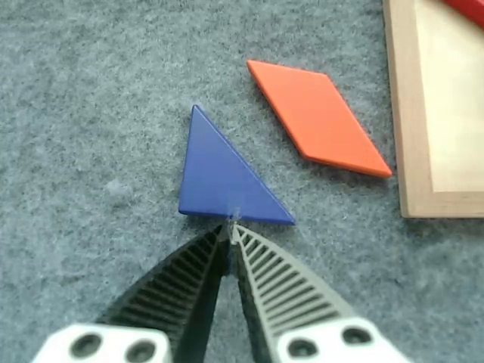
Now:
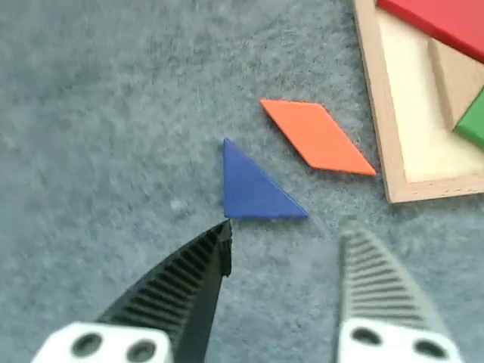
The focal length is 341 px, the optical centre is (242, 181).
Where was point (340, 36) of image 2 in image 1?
[360, 1]
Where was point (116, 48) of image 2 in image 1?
out of view
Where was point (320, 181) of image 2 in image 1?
[314, 180]
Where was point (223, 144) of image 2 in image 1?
[191, 114]
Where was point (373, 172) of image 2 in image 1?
[389, 174]
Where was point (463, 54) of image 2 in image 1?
out of view
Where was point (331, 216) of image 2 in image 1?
[325, 228]
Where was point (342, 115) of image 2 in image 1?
[353, 96]
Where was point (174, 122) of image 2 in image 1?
[132, 80]
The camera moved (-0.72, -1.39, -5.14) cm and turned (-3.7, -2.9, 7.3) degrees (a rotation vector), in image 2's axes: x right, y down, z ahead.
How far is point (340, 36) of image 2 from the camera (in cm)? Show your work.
Same point in image 1: (360, 1)
Lens distortion: small
Corrected for the turn = (360, 1) rotated by (3.7, 2.9, -7.3) degrees = (358, -47)
Parallax in y = -47 - 36 = -83 px
Pixels from centre = -47 - 181 = -228 px
Depth = (focal length * move down - pixels from centre * move ahead) / parallax = (341 * (-1.39) - (-228) * (-5.14)) / (-83) = (-473.99 - 1171.92) / (-83) = -1645.91 / (-83) = 19.8 cm
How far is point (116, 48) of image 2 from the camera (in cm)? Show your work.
Same point in image 1: out of view, so can't triangulate
Depth ~ 21.9 cm
